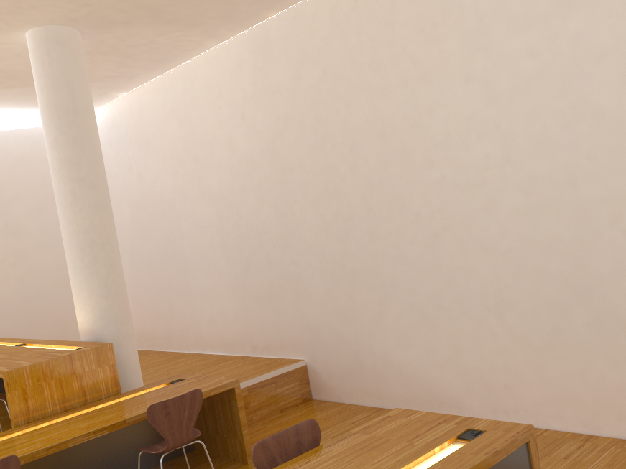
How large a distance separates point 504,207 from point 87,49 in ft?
13.3

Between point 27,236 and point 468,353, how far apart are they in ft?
19.1

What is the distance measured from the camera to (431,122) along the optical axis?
4.52 metres

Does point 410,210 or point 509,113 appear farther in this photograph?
point 410,210

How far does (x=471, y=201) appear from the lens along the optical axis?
14.3 ft

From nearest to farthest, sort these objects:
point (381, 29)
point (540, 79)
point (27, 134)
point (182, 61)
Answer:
point (540, 79), point (381, 29), point (182, 61), point (27, 134)

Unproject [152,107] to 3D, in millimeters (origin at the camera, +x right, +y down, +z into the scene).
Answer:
(-1842, -1464, 7363)

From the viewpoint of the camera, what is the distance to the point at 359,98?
4.99 metres

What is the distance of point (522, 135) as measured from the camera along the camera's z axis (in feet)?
13.2

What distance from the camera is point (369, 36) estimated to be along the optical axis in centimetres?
483

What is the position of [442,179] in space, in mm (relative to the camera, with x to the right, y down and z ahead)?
(920, -388, 4516)

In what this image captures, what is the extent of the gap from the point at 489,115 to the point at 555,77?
499mm

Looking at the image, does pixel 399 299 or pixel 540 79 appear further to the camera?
pixel 399 299

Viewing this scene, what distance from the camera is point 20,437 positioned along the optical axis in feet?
13.0

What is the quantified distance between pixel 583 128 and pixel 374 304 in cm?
218

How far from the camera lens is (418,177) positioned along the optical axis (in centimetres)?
467

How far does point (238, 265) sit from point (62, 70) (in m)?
2.47

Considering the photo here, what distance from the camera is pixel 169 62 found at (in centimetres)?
668

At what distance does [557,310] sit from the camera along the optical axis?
4001 mm

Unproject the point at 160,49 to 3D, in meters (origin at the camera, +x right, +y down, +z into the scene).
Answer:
(-1.47, -1.79, 6.19)

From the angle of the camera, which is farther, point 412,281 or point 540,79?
point 412,281

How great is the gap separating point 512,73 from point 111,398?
11.6ft

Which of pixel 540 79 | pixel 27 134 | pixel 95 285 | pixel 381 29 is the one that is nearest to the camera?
pixel 540 79
